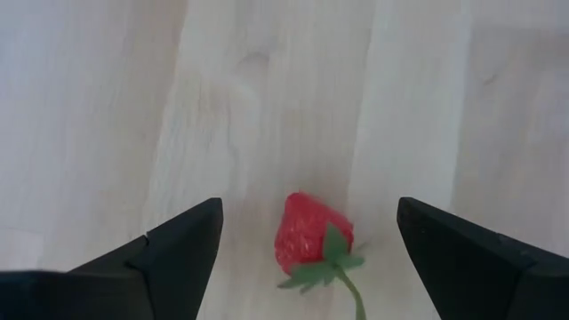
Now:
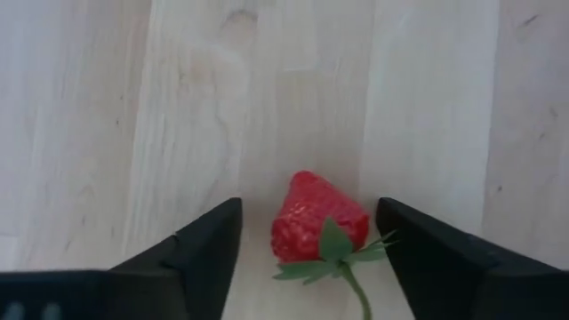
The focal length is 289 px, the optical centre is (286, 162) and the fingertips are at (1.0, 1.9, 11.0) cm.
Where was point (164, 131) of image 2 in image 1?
[183, 152]
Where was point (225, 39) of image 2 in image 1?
[241, 75]
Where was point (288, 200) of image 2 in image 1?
[287, 216]
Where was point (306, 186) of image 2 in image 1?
[301, 204]
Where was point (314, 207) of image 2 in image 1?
[310, 221]
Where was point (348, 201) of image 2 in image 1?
[333, 215]
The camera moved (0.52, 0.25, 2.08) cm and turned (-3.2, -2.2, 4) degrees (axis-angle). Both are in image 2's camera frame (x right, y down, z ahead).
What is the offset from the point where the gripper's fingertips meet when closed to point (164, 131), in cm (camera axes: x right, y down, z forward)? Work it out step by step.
Match in image 1: (183, 152)
Lens distortion: small
Corrected for the turn = (183, 152) rotated by (3.2, 2.2, -4) degrees = (194, 143)
Disparity in x = 194 - 164 = 30 px
Pixels from centre = 194 - 286 = -92 px
Depth = (focal length * move right - pixels from centre * move ahead) / disparity = (289 * 0.52 - (-92) * 2.08) / 30 = (150.28 - (-191.36)) / 30 = 341.64 / 30 = 11.4 cm
Right of the camera = (x - centre x) * depth / focal length = (164 - 286) * 11.4 / 289 = -4.8 cm
Down from the camera = (y - centre y) * depth / focal length = (131 - 162) * 11.4 / 289 = -1.2 cm
Offset = (right, down, depth) - fingertips = (-4.8, -1.2, 11.4) - (1.0, 1.9, 11.0) = (-5.8, -3.1, 0.4) cm
If I closed now, would that point be between the fingertips? no
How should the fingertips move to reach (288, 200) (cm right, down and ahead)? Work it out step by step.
Match in image 1: (287, 216)
Lens distortion: small
Corrected for the turn = (287, 216) rotated by (3.2, 2.2, -4) degrees = (301, 199)
Disparity in x = 301 - 288 = 13 px
Pixels from centre = 301 - 286 = 15 px
Depth = (focal length * move right - pixels from centre * move ahead) / disparity = (289 * 0.52 - 15 * 2.08) / 13 = (150.28 - 31.2) / 13 = 119.08 / 13 = 9.2 cm
Right of the camera = (x - centre x) * depth / focal length = (288 - 286) * 9.2 / 289 = 0.1 cm
Down from the camera = (y - centre y) * depth / focal length = (200 - 162) * 9.2 / 289 = 1.2 cm
Offset = (right, down, depth) - fingertips = (0.1, 1.2, 9.2) - (1.0, 1.9, 11.0) = (-0.9, -0.7, -1.8) cm
If I closed now, would that point be between the fingertips? maybe
